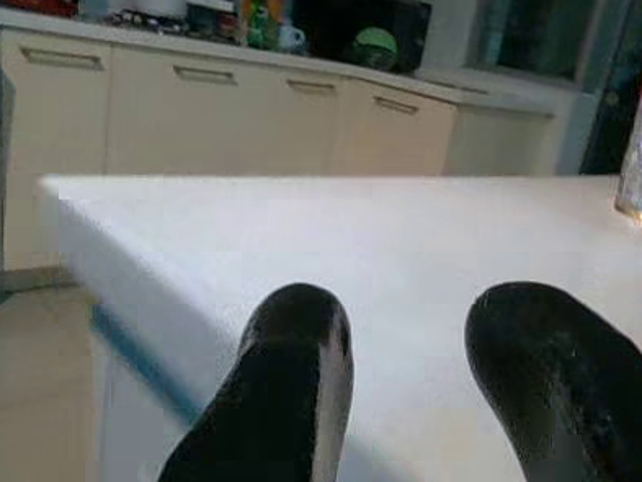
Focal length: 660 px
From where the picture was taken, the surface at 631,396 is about 6.7 centimetres away.
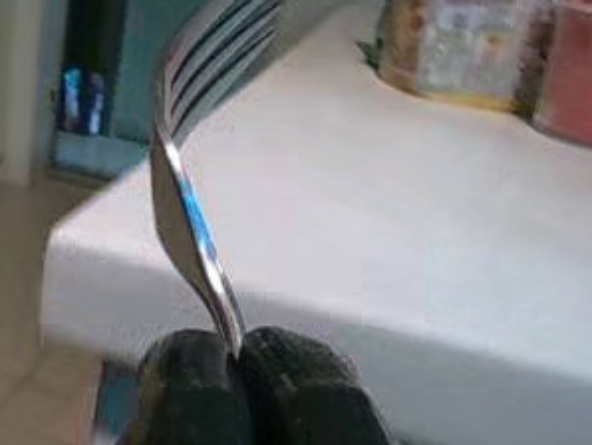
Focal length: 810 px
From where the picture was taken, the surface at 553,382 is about 22.0 centimetres away.
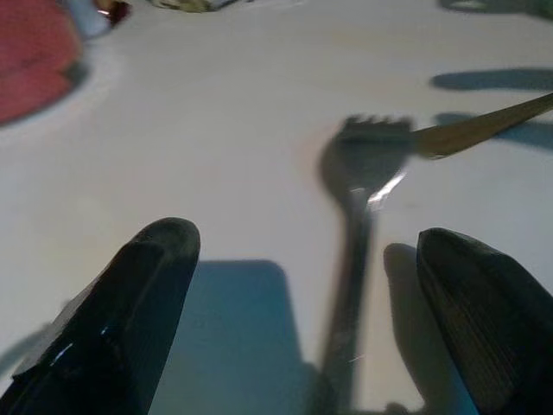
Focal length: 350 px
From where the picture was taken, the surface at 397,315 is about 9.9 centimetres away.
